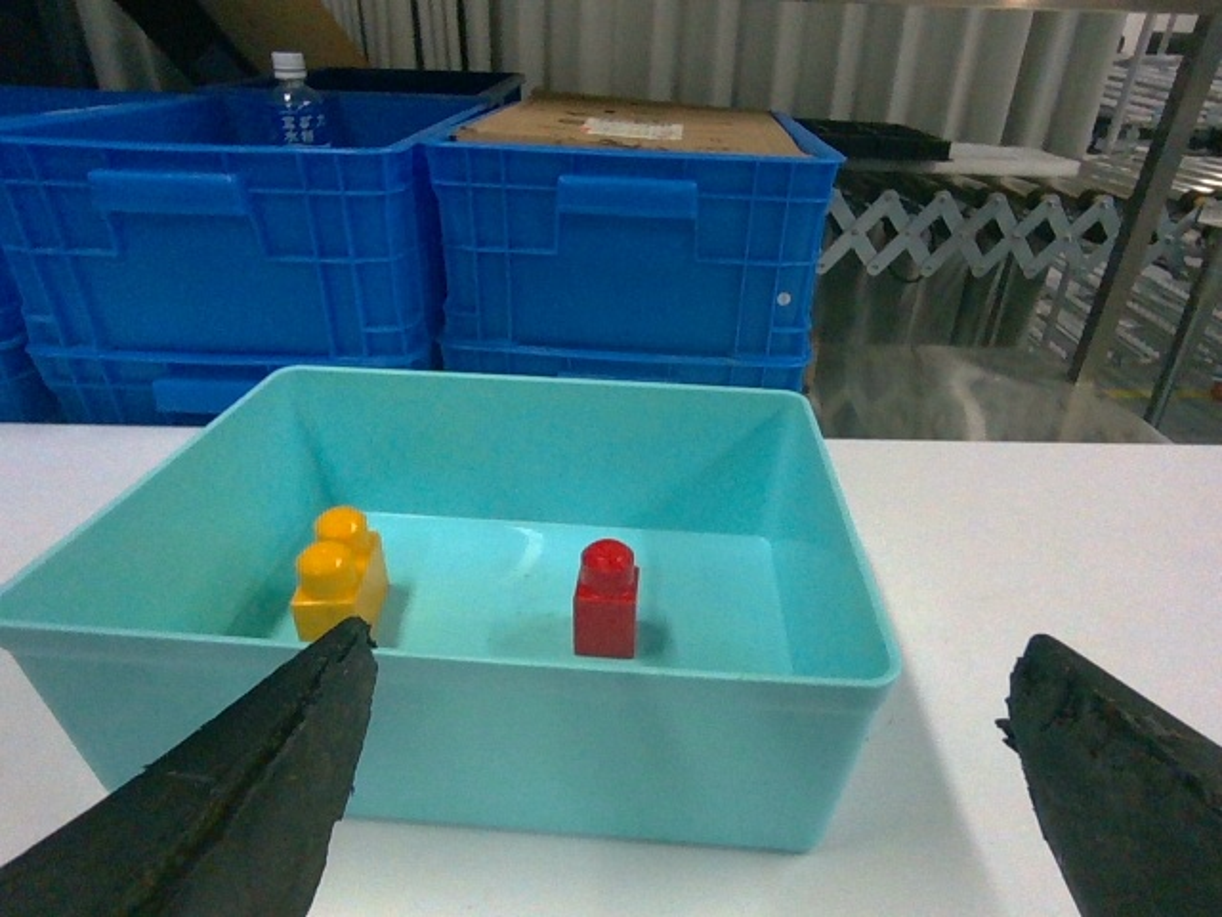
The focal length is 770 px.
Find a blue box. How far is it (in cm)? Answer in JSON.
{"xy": [573, 734], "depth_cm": 26.0}
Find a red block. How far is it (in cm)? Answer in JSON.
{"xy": [604, 597], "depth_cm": 36.4}
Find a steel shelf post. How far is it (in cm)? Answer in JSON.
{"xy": [1140, 209], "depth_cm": 98.2}
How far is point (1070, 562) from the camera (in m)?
0.477
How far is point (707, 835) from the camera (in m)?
0.290
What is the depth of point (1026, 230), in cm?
108.5
